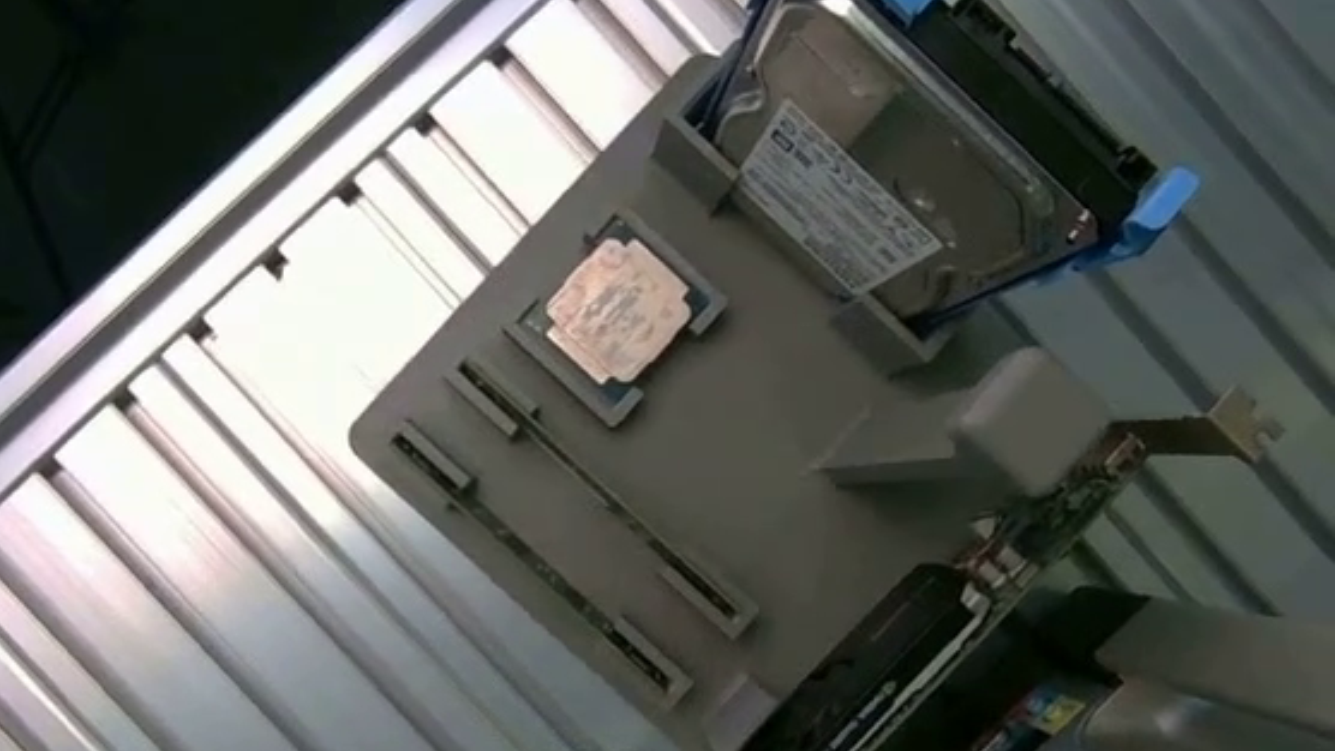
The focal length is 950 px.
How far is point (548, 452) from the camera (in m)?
0.354
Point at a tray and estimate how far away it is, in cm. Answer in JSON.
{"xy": [783, 428], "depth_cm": 36.3}
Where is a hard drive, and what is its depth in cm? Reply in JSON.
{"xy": [892, 147], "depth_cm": 24.8}
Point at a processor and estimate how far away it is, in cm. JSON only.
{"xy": [618, 315], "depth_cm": 34.8}
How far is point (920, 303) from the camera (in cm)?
31.0
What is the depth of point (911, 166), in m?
0.249
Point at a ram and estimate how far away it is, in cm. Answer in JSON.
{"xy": [608, 497], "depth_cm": 35.0}
